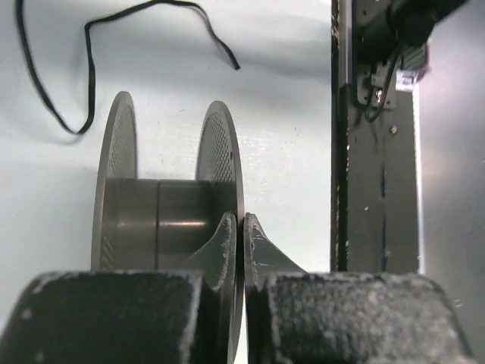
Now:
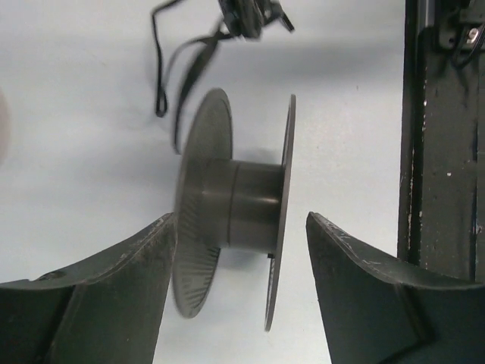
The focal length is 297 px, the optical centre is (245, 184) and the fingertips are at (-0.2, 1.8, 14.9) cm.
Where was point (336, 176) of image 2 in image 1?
[279, 210]
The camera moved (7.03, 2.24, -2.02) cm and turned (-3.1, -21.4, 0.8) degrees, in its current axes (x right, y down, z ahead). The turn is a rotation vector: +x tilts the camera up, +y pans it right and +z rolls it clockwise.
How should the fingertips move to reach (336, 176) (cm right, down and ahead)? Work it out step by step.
Match in image 1: (279, 210)
Lens distortion: small
With the camera's turn undone = (279, 210) rotated by (3.1, 21.4, -0.8) degrees = (402, 195)
Parallax in x = 402 - 336 = 66 px
Pixels from centre = 402 - 245 = 157 px
Depth = (focal length * move right - pixels from centre * move ahead) / parallax = (297 * 7.03 - 157 * (-2.02)) / 66 = (2087.91 - (-317.14)) / 66 = 2405.05 / 66 = 36.4 cm
Right of the camera = (x - centre x) * depth / focal length = (336 - 245) * 36.4 / 297 = 11.2 cm
Down from the camera = (y - centre y) * depth / focal length = (176 - 184) * 36.4 / 297 = -1.0 cm
Offset = (right, down, depth) - fingertips = (11.2, -1.0, 36.4) - (-0.2, 1.8, 14.9) = (11.4, -2.8, 21.5) cm
Between the fingers? no
